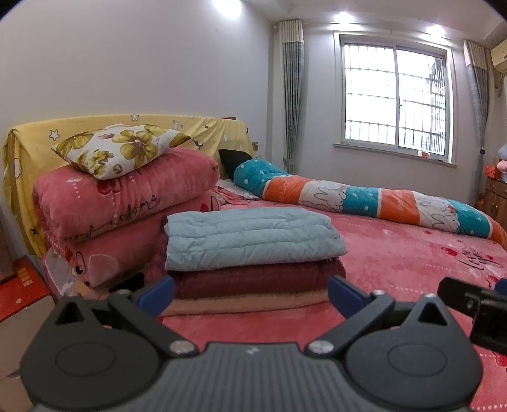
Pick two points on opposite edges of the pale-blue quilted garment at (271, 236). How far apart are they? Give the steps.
Physical span: about 38.5 cm
Endpoints: (167, 242), (338, 233)
Apparent span = sqrt((338 - 167)^2 + (242 - 233)^2) = 171 px
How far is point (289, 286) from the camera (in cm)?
50.3
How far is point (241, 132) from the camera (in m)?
1.864
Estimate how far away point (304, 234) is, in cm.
52.0
